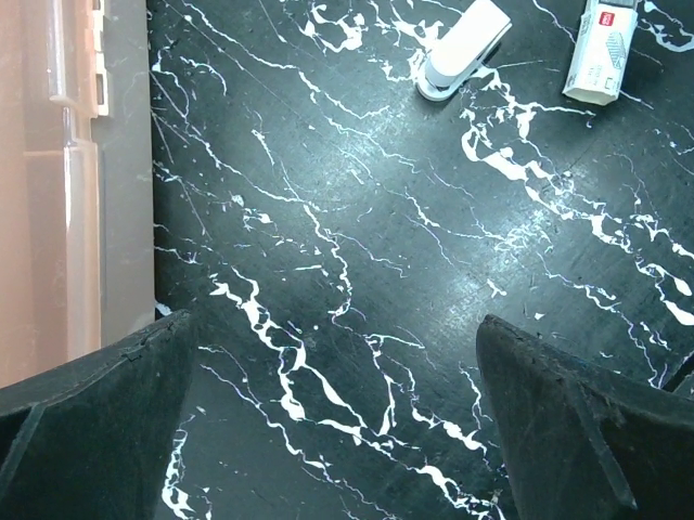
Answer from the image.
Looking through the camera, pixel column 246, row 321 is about 0.321 metres away.
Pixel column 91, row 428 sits 0.086 metres from the camera.
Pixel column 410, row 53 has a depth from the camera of 0.316 metres.
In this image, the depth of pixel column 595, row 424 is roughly 0.081 metres.
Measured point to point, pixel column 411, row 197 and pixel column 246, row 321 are 0.140 metres apart.
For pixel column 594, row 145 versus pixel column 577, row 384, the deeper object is pixel column 594, row 145.
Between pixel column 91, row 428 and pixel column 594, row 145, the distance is 0.333 metres.
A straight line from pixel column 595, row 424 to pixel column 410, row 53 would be 0.289 metres long.
